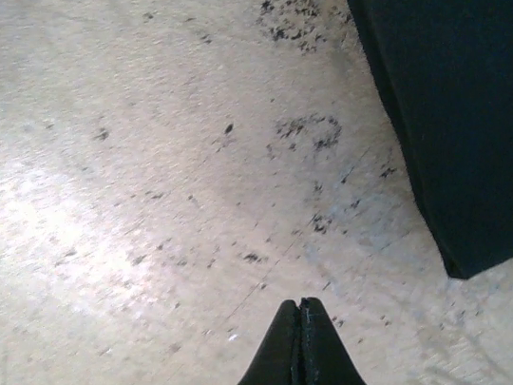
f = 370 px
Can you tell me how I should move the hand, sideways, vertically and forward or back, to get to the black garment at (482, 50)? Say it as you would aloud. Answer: Five centimetres right, then six centimetres up, then five centimetres forward.
